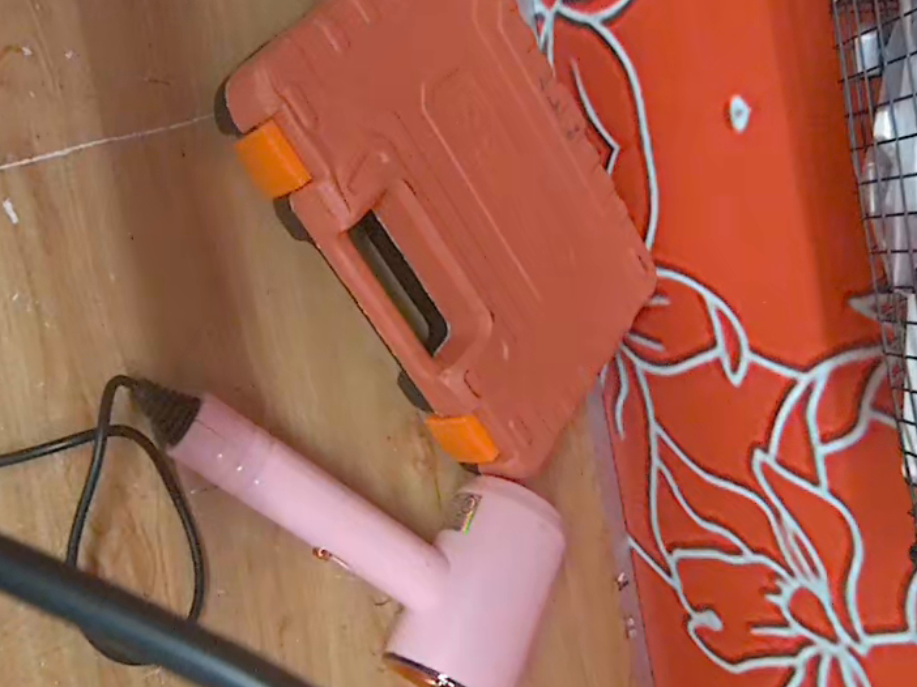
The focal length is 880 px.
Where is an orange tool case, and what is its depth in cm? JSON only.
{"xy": [419, 148], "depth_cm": 48.1}
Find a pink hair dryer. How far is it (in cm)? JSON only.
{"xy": [472, 584], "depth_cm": 48.5}
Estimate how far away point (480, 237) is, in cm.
50.5
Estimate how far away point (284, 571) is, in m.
0.48
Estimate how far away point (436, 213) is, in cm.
48.4
